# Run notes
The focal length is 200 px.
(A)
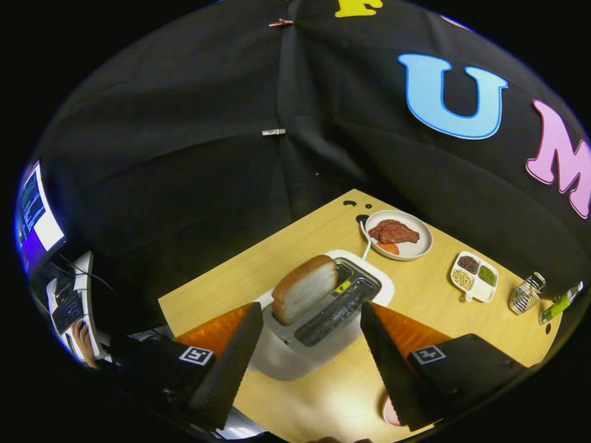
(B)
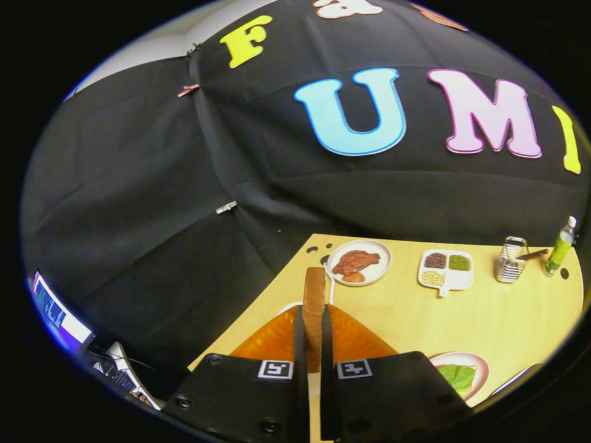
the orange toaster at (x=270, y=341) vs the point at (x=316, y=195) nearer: orange toaster at (x=270, y=341)
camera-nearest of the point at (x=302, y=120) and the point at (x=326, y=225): point at (x=302, y=120)
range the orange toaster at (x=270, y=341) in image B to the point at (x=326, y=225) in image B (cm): 79.4
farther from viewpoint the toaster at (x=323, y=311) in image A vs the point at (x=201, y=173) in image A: point at (x=201, y=173) in image A
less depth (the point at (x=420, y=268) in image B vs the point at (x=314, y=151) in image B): point at (x=420, y=268) in image B
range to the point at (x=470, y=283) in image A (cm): 33.6
